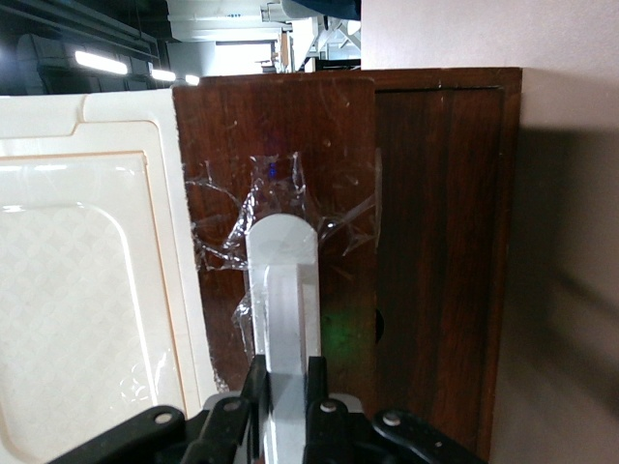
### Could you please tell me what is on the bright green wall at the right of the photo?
The wall is pinkish-beige, not green; only shadows are on it.

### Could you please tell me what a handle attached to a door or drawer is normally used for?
Pulling it open or closed

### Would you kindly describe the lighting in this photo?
The scene is moderately lit, with bright ceiling lights in the background and shadows on the wall at the right.

### How far off is the handle at (283, 301) from whoever took this picture? Give it in millimetres. Answer in JSON.
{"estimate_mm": 142}

